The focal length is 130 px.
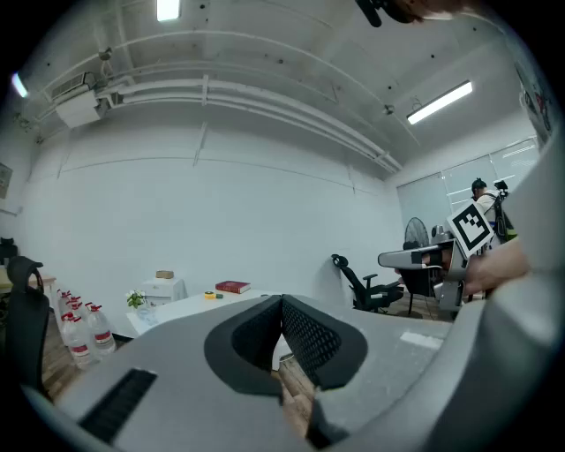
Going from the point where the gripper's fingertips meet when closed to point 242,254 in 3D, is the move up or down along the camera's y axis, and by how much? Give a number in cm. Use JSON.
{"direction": "down", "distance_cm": 24.0}

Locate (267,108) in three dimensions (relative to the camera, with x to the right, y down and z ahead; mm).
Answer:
(-187, -1480, 1321)

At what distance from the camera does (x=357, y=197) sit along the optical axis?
233.1 centimetres

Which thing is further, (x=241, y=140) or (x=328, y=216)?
(x=328, y=216)

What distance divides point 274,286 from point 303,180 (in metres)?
1.488

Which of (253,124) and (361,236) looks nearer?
(253,124)

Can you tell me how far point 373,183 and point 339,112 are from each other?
5.741 ft

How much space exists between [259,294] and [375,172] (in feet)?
12.274

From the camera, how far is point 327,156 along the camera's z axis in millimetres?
2198

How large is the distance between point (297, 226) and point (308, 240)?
240 mm

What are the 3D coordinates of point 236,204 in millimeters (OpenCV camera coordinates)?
(-523, -266, 1460)

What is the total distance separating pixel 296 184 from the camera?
182.0 centimetres

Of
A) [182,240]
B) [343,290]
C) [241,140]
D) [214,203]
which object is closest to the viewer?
[182,240]

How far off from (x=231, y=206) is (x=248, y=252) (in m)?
0.557

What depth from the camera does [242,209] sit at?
1478 millimetres

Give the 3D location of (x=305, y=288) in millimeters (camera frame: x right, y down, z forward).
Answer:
(295, 785, 1632)

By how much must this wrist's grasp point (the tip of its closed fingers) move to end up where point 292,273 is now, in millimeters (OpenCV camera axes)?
(120, 509, 1486)

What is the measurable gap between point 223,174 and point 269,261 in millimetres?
1167

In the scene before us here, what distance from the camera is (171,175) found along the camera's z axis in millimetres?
1212

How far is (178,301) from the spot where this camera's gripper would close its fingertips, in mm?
1097

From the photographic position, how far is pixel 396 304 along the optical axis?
1392 mm

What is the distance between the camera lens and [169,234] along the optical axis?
1.142 metres

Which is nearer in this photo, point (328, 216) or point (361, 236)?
point (328, 216)

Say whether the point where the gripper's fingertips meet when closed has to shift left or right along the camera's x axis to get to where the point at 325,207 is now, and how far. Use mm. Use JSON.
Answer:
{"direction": "right", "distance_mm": 645}

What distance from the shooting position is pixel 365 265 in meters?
2.164

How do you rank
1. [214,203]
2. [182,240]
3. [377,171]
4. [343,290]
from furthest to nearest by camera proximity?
[377,171] → [343,290] → [214,203] → [182,240]

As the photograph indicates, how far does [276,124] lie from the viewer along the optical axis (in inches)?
74.61
